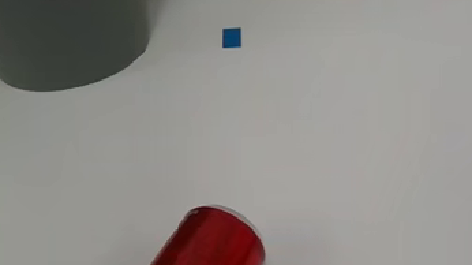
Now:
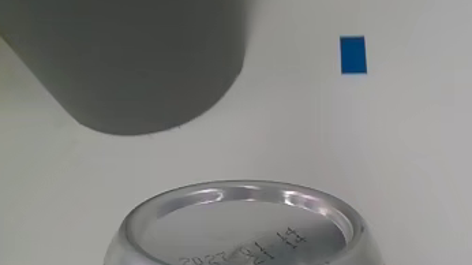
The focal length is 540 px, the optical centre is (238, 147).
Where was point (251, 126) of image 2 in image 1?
[150, 82]
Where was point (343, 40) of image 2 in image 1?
[224, 30]
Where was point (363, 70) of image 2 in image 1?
[238, 45]
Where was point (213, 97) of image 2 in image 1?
[120, 61]
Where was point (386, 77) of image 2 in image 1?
[255, 50]
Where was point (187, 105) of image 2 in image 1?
[98, 61]
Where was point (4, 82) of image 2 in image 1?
out of view
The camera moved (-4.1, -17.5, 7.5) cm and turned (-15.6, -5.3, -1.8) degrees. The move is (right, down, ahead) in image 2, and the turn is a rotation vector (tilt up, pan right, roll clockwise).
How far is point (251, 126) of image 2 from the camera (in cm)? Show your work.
Same point in image 1: (150, 82)
Lens distortion: small
Corrected for the turn = (150, 82) rotated by (15.6, 5.3, 1.8) degrees = (201, -77)
Shift in y = -77 - 126 = -203 px
Pixels from centre = -77 - 147 = -224 px
Depth = (focal length * move down - pixels from centre * move ahead) / shift = (540 * (-17.5) - (-224) * 7.5) / (-203) = (-9450 - (-1680)) / (-203) = -7770 / (-203) = 38.3 cm
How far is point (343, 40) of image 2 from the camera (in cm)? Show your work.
Same point in image 1: (224, 30)
Lens distortion: small
Corrected for the turn = (224, 30) rotated by (15.6, 5.3, 1.8) degrees = (282, -138)
Shift in y = -138 - 40 = -178 px
Pixels from centre = -138 - 147 = -285 px
Depth = (focal length * move down - pixels from centre * move ahead) / shift = (540 * (-17.5) - (-285) * 7.5) / (-178) = (-9450 - (-2137.5)) / (-178) = -7312.5 / (-178) = 41.1 cm
